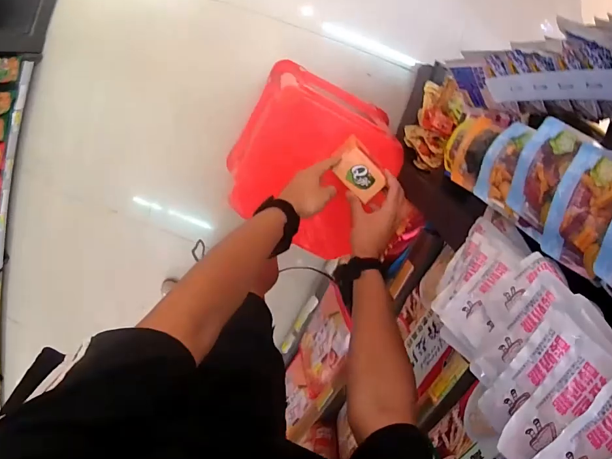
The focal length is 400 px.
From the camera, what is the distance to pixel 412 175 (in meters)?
1.01

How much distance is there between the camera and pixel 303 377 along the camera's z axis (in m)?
1.24

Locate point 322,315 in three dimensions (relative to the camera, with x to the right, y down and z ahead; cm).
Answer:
(5.8, 27.1, 125.9)

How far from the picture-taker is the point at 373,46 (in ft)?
5.27

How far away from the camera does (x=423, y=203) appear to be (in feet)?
2.97

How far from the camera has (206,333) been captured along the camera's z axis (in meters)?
0.36

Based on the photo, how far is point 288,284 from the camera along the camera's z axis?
1.49 metres

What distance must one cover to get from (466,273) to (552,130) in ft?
0.66

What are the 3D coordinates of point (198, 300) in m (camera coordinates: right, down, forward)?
(-0.095, 0.066, 0.353)

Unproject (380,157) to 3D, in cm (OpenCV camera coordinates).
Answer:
(14.6, -13.5, 76.5)

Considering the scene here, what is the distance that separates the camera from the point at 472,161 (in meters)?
0.59

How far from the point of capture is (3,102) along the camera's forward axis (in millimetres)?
991

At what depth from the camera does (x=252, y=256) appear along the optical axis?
443mm
